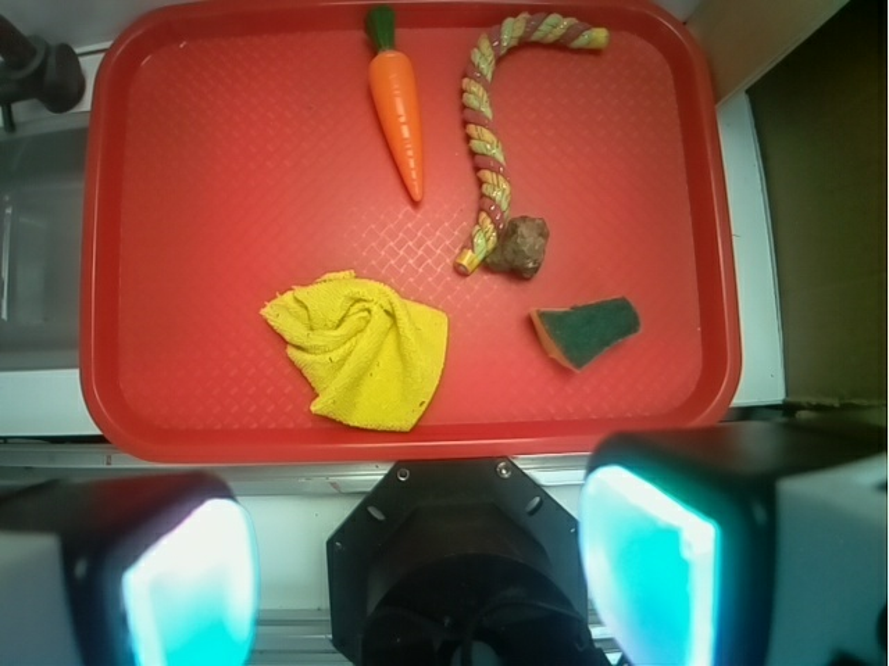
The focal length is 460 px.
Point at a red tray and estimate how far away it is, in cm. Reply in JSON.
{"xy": [249, 210], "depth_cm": 29.4}
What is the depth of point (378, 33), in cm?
29.2
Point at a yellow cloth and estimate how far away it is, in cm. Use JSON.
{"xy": [361, 347], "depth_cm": 26.9}
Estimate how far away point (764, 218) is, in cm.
30.8
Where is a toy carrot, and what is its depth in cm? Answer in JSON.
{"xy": [395, 113], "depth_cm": 28.5}
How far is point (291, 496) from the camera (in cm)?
28.5
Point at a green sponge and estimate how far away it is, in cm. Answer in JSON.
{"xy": [588, 333], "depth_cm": 26.4}
